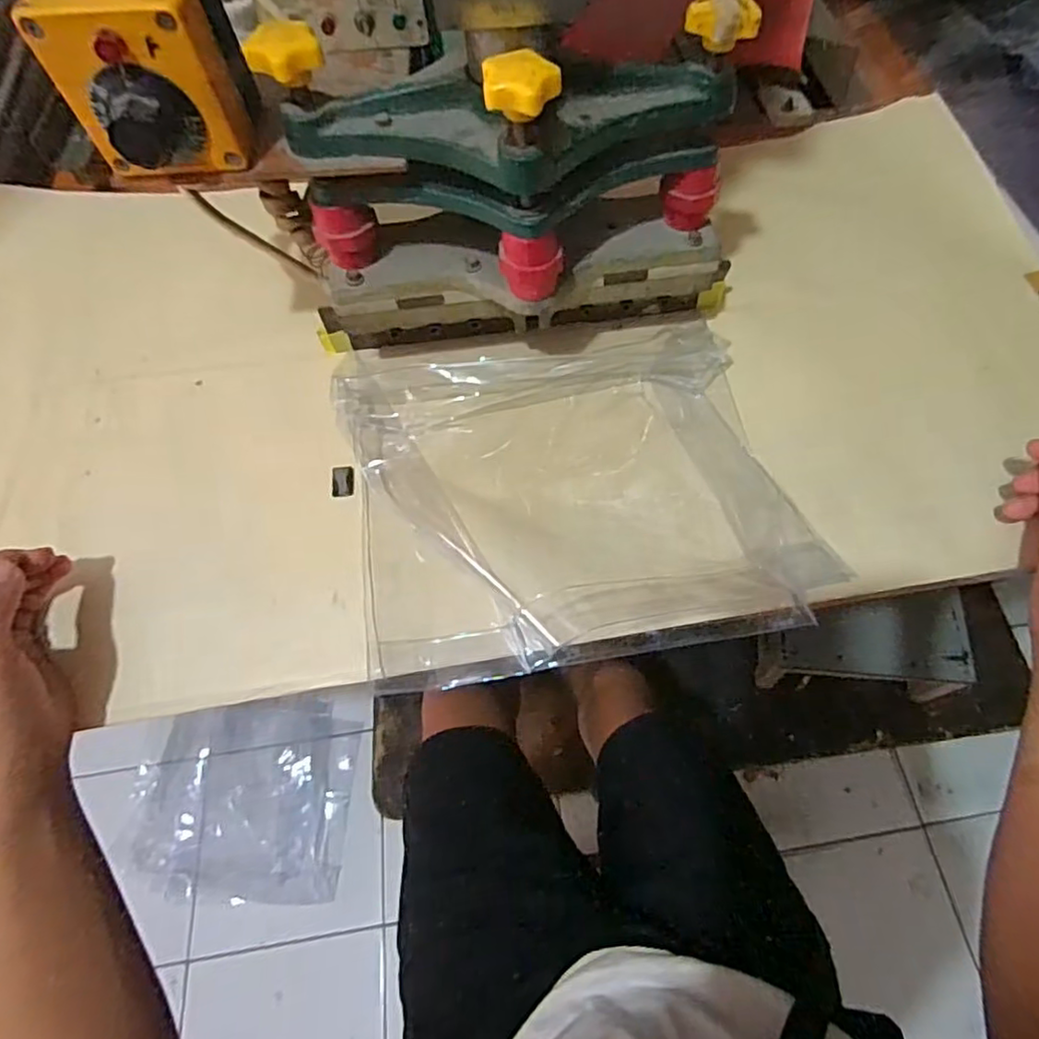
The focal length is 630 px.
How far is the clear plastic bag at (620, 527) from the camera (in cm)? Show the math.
Endpoints: (369, 632), (847, 570)
True size ≈ 32.7 cm
Size in pixels = √((847 − 369)² + (632 − 570)²) = 482 px
Depth = focal length × true size ÷ size in pixels = 630 × 32.7 ÷ 482 = 42.7 cm
